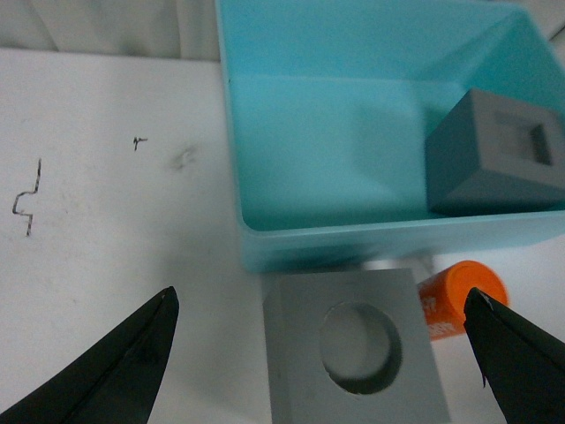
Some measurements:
distance between the round-recess cube seen at (353,354) and pixel (544,121): 278 mm
the round-recess cube seen at (353,354) depth: 200 mm
pixel (143,185) distance from lens: 305 mm
